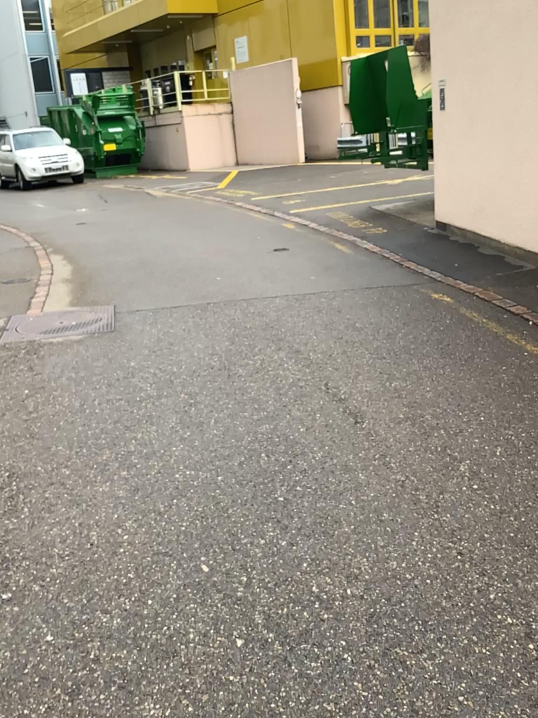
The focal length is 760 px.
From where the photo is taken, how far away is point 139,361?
4786mm

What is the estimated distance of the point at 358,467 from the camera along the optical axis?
3.32 metres

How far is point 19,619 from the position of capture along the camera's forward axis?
8.09 ft

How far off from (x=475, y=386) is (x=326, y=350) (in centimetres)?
102

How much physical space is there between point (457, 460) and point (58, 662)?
1.84 meters

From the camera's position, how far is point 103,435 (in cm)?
377

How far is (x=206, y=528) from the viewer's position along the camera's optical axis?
115 inches

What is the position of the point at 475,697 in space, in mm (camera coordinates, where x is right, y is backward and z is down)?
(547, -2049, 895)

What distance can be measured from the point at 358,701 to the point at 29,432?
7.80 feet

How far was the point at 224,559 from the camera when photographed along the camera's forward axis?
2704 mm

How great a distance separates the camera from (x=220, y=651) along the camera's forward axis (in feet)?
7.44

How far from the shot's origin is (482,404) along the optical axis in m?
3.92

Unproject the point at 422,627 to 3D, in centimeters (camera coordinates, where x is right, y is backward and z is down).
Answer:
(46, -232, 80)

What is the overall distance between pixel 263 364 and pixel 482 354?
1348mm

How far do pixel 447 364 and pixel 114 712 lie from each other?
9.71 feet

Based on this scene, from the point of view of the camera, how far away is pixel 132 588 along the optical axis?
8.46ft

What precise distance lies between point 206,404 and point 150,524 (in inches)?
47.6

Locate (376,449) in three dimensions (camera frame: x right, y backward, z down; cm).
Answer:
(49, -347, 41)
